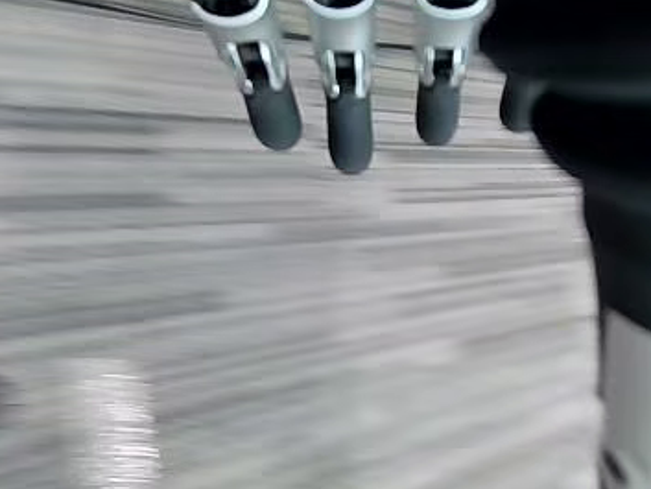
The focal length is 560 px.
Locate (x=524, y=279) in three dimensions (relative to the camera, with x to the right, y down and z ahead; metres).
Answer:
(0.288, 0.050, 0.776)

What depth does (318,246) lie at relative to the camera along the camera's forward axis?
665 millimetres

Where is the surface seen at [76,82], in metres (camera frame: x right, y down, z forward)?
(-0.240, -0.159, 0.591)

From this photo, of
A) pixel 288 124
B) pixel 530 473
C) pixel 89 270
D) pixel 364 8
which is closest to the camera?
pixel 364 8

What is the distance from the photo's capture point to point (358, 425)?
0.655 m

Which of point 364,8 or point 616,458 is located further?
point 616,458

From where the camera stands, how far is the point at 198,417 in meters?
0.591

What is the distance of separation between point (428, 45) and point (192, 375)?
52.5 cm

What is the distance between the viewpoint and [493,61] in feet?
0.238

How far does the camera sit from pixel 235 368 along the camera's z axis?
0.612 meters

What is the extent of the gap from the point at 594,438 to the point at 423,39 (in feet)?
2.742

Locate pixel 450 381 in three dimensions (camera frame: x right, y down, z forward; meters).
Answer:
(0.165, 0.178, 0.712)

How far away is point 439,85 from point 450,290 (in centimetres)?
61.5

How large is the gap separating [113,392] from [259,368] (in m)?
0.142

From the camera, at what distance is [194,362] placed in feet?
1.957

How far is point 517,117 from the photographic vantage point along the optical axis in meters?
0.118

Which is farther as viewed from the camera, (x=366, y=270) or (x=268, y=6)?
(x=366, y=270)

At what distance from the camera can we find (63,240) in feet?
1.875

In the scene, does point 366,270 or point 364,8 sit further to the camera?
point 366,270

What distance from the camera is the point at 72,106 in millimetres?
588

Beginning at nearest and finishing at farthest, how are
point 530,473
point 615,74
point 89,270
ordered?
point 615,74, point 89,270, point 530,473

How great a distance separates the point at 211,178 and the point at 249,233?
0.235 feet

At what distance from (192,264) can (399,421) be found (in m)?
0.309
